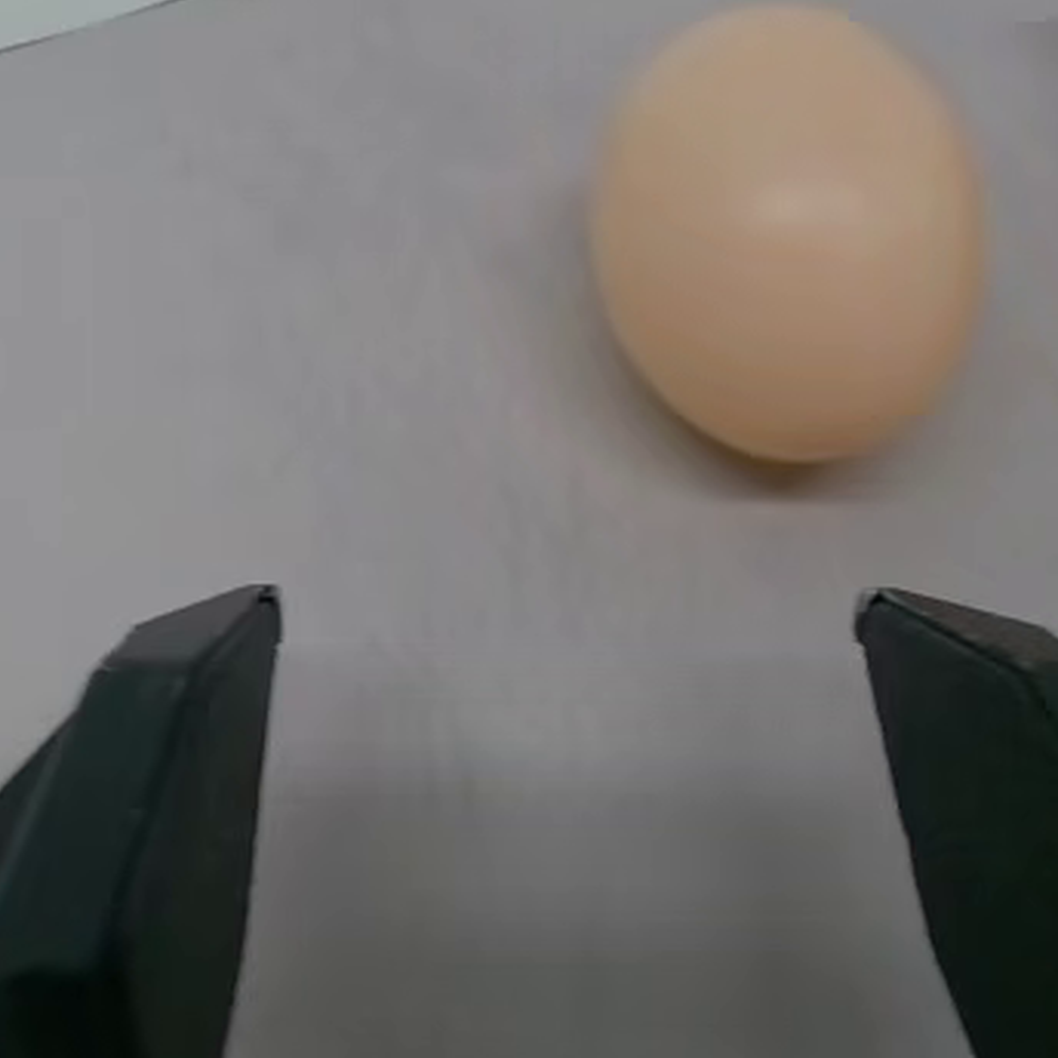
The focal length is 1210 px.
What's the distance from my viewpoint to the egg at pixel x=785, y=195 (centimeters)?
10.8 cm
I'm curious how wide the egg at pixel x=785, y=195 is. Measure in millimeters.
36 mm
